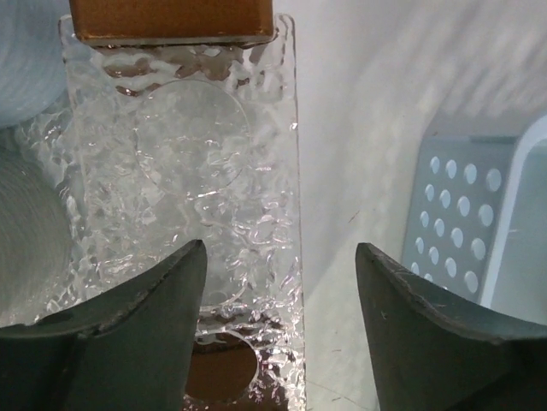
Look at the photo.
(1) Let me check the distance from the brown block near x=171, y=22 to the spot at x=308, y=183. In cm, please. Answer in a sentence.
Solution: Measured point to point, the brown block near x=171, y=22 and the spot at x=308, y=183 are 11.7 cm apart.
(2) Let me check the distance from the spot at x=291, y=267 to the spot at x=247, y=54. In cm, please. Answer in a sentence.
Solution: Measured point to point, the spot at x=291, y=267 and the spot at x=247, y=54 are 12.0 cm apart.
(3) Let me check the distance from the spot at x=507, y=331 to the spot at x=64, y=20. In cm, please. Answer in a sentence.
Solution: Measured point to point, the spot at x=507, y=331 and the spot at x=64, y=20 are 17.9 cm apart.
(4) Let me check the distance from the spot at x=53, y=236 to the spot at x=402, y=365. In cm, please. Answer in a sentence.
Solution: Measured point to point, the spot at x=53, y=236 and the spot at x=402, y=365 are 16.0 cm apart.
